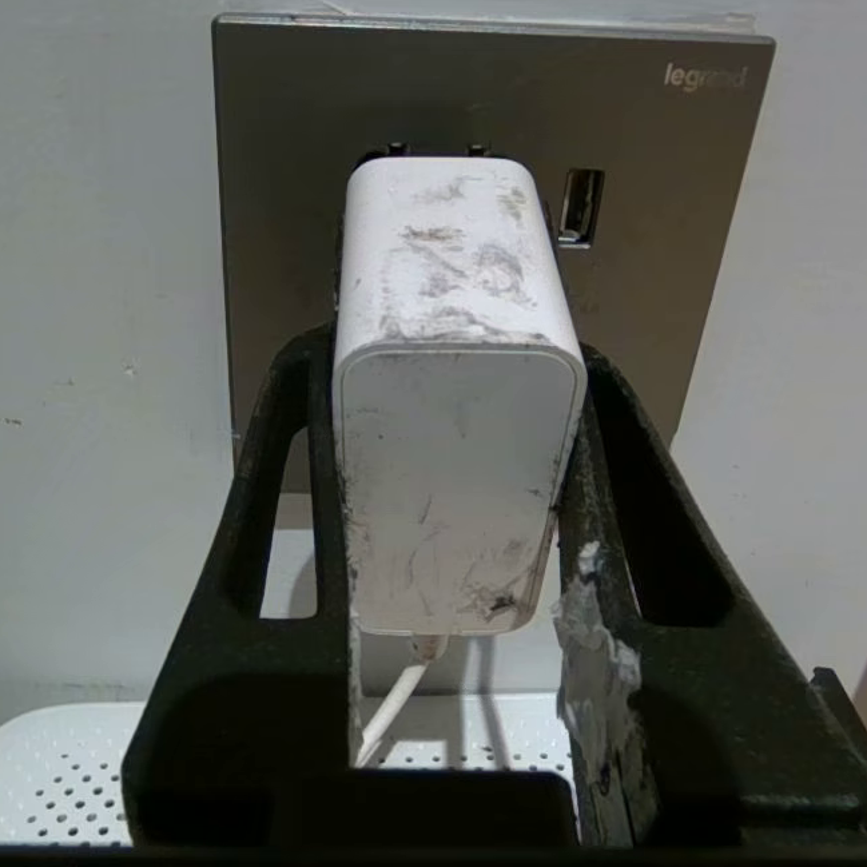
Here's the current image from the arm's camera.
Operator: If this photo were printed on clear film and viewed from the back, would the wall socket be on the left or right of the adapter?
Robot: Right.
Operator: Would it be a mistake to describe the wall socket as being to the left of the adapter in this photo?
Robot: No.
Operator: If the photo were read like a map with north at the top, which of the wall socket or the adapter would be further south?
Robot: The adapter.
